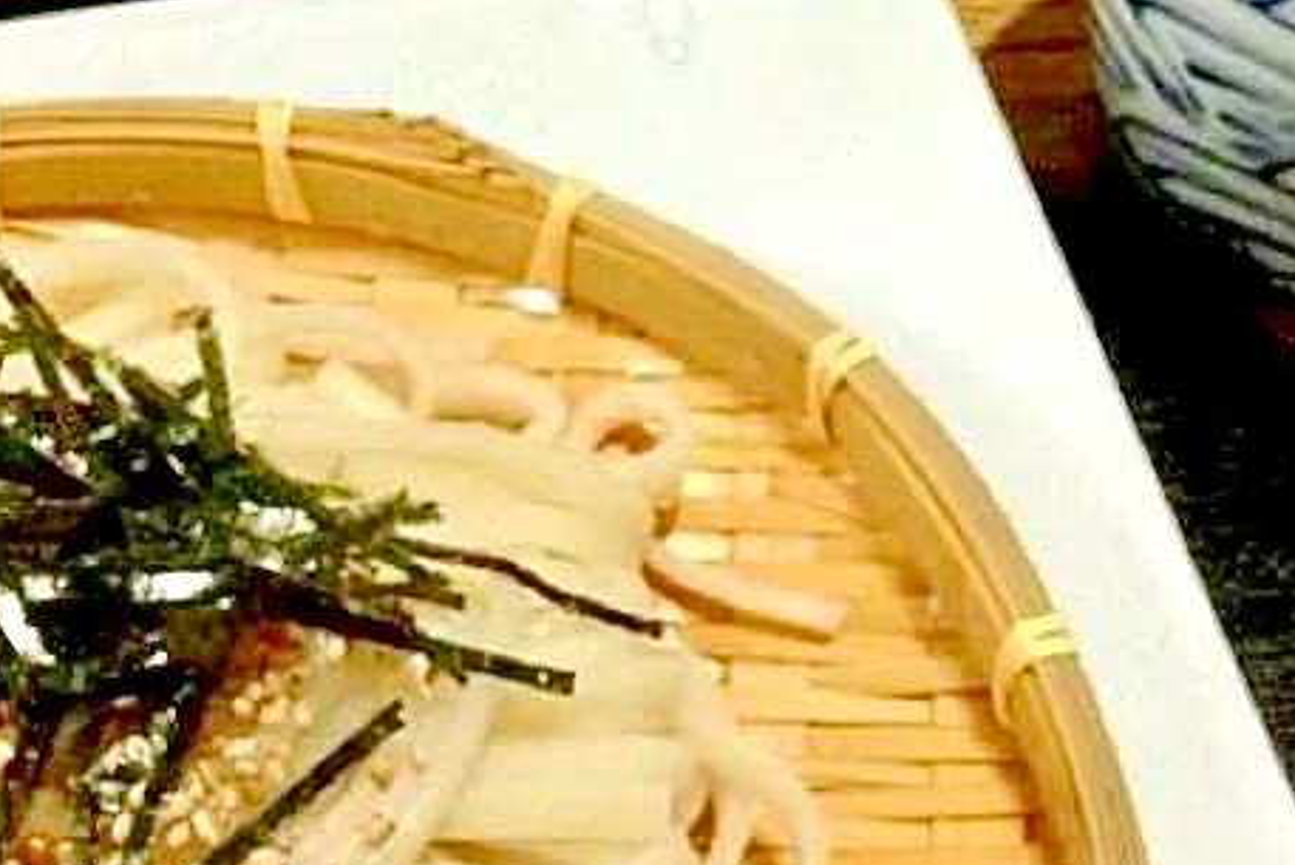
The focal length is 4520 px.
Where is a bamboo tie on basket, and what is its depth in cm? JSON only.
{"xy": [556, 236], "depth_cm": 56.1}
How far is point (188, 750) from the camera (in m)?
0.496
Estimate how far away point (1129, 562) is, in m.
0.548
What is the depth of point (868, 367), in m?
0.548
